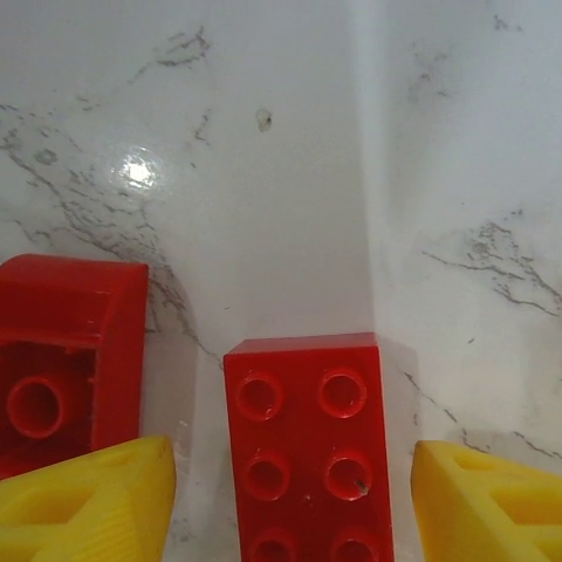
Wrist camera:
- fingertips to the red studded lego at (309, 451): 6mm
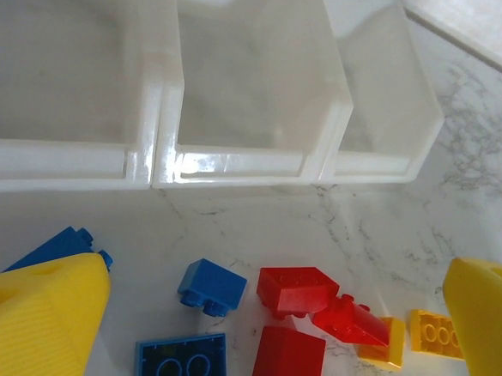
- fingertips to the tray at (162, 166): 133mm
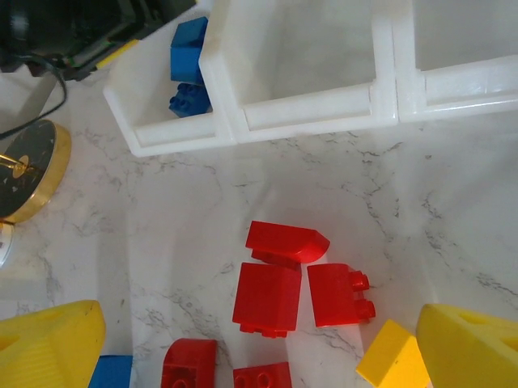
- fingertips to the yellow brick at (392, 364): 100mm
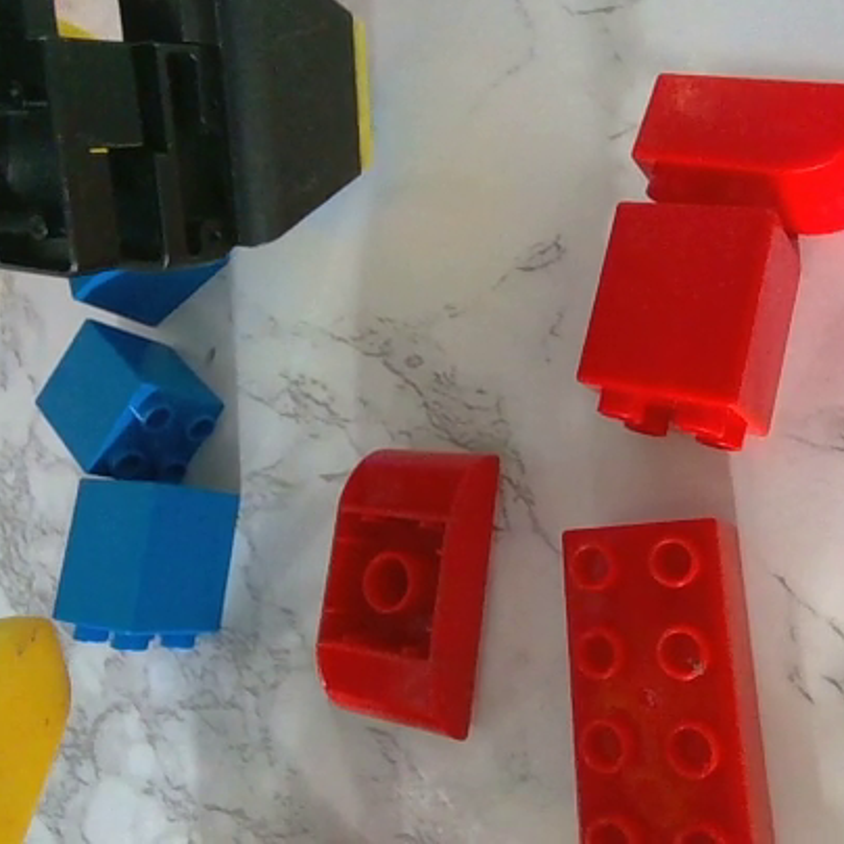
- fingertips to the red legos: 70mm
